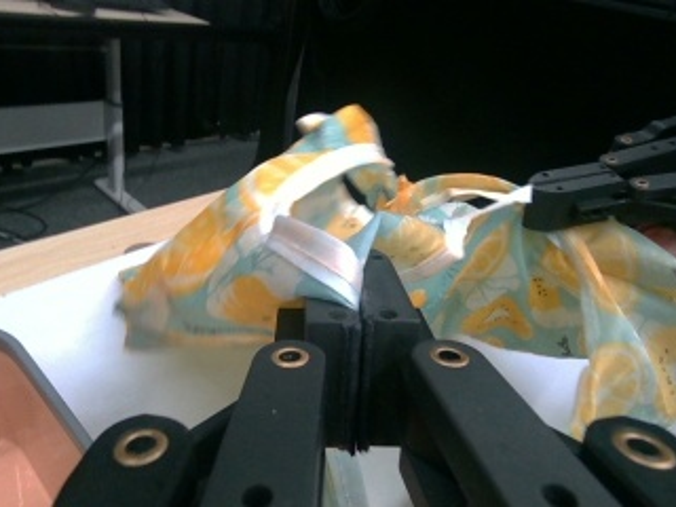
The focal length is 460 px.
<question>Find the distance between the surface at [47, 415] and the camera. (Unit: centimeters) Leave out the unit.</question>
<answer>21.2</answer>
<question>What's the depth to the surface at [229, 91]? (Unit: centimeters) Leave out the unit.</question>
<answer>246.7</answer>
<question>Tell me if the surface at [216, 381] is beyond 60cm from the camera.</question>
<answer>no</answer>
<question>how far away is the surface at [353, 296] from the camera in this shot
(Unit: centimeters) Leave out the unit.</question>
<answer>9.3</answer>
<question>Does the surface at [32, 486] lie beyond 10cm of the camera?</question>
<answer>yes</answer>
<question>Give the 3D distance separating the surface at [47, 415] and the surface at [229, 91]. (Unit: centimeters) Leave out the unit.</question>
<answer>249.5</answer>
